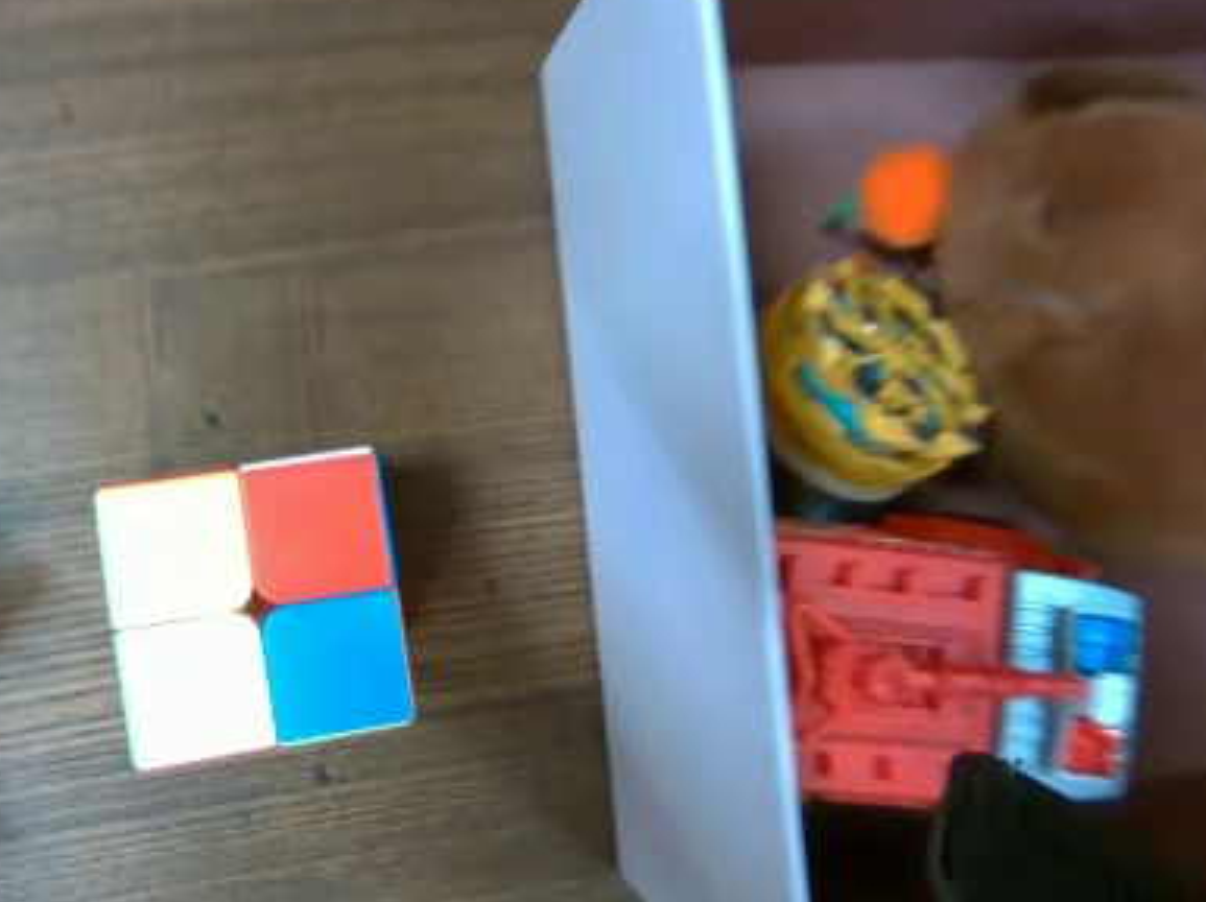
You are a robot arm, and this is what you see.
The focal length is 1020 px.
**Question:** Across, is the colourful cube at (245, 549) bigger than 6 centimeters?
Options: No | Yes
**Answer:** No

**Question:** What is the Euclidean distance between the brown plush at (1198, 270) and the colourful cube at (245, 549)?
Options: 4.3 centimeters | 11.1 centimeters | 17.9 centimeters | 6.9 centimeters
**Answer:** 17.9 centimeters

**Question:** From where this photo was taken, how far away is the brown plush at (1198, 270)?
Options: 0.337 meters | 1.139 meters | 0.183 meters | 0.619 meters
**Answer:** 0.183 meters

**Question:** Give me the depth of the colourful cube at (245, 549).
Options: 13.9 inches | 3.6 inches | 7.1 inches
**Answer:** 7.1 inches

